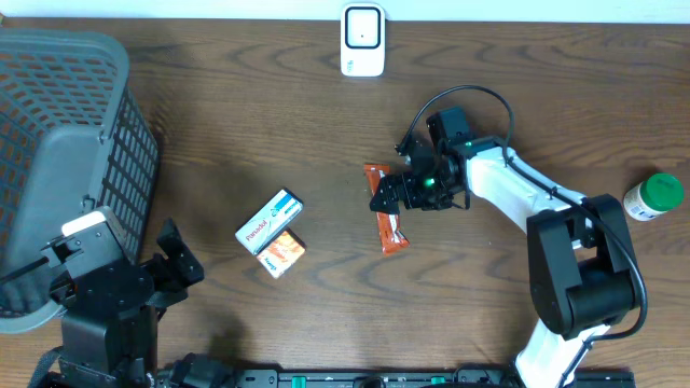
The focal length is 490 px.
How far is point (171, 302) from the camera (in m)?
0.528
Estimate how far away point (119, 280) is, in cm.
39.8
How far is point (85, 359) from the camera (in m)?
0.377
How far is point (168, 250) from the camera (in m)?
0.520
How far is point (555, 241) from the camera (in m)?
0.480
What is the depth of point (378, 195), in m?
0.864
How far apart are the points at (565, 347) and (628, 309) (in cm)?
8.6
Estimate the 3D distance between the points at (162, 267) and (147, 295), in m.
0.109
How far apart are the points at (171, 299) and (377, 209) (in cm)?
43.1
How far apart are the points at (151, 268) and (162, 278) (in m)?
0.018
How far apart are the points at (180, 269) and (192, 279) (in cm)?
2.0
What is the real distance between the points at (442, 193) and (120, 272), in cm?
52.1
